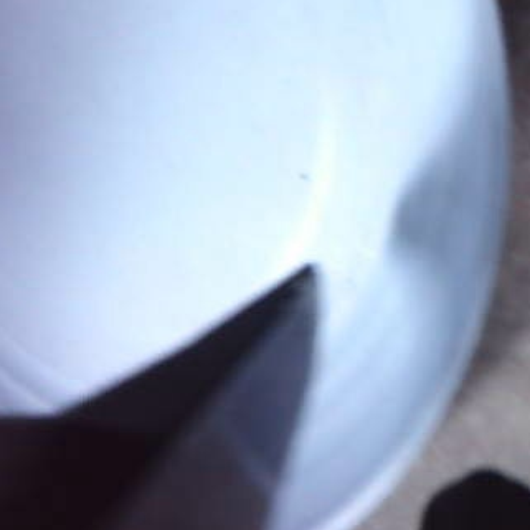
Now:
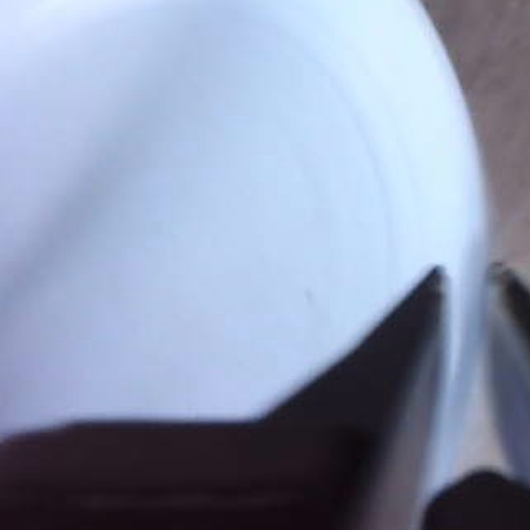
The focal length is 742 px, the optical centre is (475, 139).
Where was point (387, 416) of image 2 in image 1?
on the gripper
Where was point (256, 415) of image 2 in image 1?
on the gripper
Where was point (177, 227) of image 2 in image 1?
out of view
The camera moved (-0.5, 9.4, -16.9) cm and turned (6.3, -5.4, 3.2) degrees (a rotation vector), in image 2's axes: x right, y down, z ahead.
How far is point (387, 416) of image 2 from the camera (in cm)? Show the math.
Same point in image 1: it moves with the camera, so can't triangulate
Depth ≈ 9.4 cm
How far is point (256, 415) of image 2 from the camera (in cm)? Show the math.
Same point in image 1: it moves with the camera, so can't triangulate
Depth ≈ 8.1 cm
